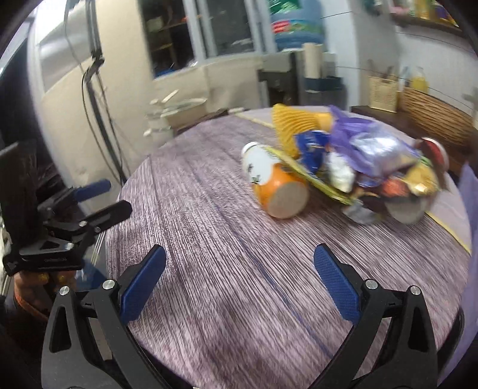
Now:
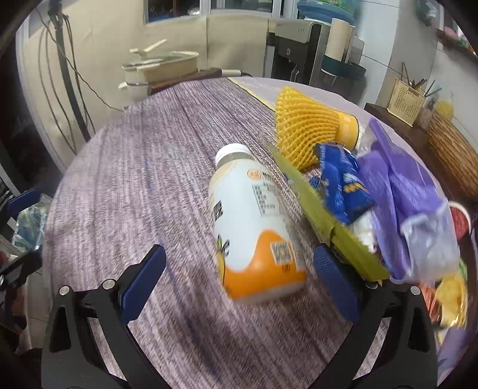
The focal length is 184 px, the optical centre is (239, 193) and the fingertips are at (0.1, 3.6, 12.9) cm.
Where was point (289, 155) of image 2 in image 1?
[287, 146]
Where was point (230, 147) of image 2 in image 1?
[250, 144]
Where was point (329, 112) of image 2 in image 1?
[308, 113]
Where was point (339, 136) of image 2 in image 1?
[319, 127]
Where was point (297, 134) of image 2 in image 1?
[288, 132]
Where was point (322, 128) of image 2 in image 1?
[304, 124]
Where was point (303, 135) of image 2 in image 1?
[292, 132]
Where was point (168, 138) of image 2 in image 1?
[205, 156]
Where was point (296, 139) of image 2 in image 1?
[289, 135]
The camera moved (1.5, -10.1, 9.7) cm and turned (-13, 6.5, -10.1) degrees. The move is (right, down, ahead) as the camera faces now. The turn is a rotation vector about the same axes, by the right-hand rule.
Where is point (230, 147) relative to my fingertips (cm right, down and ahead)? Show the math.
Same point in image 1: (250, 144)
Lens distortion: small
With the camera's turn undone = (250, 144) rotated by (13, -6.5, 10.1) degrees = (242, 97)
Shift in y = 97 − 147 = -50 px
Pixels from centre = 97 − 193 = -96 px
Depth = (focal length × move down − pixels from centre × move ahead) ÷ shift = (184 × (-10.1) − (-96) × 9.7) ÷ (-50) = (-1858.4 − (-931.2)) ÷ (-50) = -927.2 ÷ (-50) = 18.5 cm
Right of the camera = (x − centre x) × depth ÷ focal length = (230 − 239) × 18.5 ÷ 184 = -0.9 cm
Down from the camera = (y − centre y) × depth ÷ focal length = (147 − 193) × 18.5 ÷ 184 = -4.6 cm
From the fingertips = (right, down, depth) − fingertips = (-0.9, -4.6, 18.5) − (0.1, 3.6, 12.9) = (-1.0, -8.2, 5.6) cm
Between the fingers? no
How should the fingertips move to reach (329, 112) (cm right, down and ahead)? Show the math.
Same point in image 1: (308, 113)
Lens distortion: large, but it has little effect on this depth
With the camera's turn undone = (308, 113) rotated by (13, -6.5, 10.1) degrees = (310, 76)
Shift in y = 76 − 112 = -36 px
Pixels from centre = 76 − 193 = -117 px
Depth = (focal length × move down − pixels from centre × move ahead) ÷ shift = (184 × (-10.1) − (-117) × 9.7) ÷ (-36) = (-1858.4 − (-1134.9)) ÷ (-36) = -723.5 ÷ (-36) = 20.1 cm
Right of the camera ≈ 11.7 cm
Down from the camera ≈ -10.4 cm
From the fingertips = (right, down, depth) − fingertips = (11.7, -10.4, 20.1) − (0.1, 3.6, 12.9) = (11.6, -14.0, 7.2) cm
Between the fingers? no
